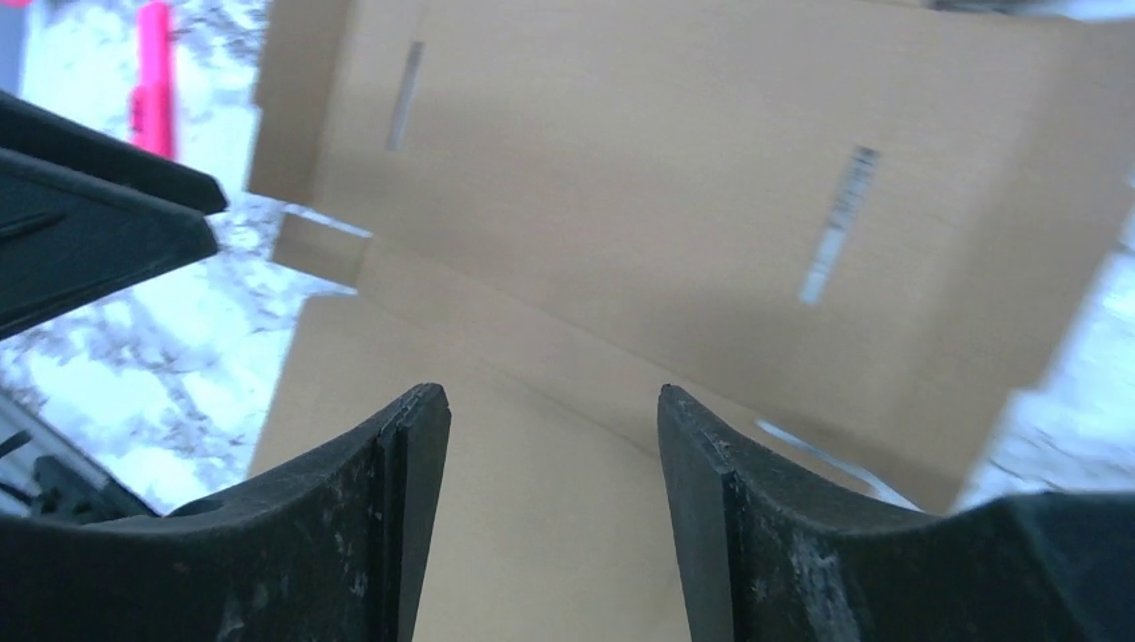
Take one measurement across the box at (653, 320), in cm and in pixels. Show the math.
Physical size ~ 31.4 cm
Endpoints: (300, 320), (1068, 320)
Size in pixels = 1068 - 300 = 768 px
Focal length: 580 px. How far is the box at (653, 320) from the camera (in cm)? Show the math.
Depth = focal length * physical size / size in pixels = 580 * 31.4 / 768 = 23.7 cm
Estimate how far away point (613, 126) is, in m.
0.220
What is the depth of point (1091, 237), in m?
0.153
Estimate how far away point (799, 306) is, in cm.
18.8
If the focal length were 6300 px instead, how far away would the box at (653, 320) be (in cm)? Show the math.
Depth = focal length * physical size / size in pixels = 6300 * 31.4 / 768 = 257.6 cm
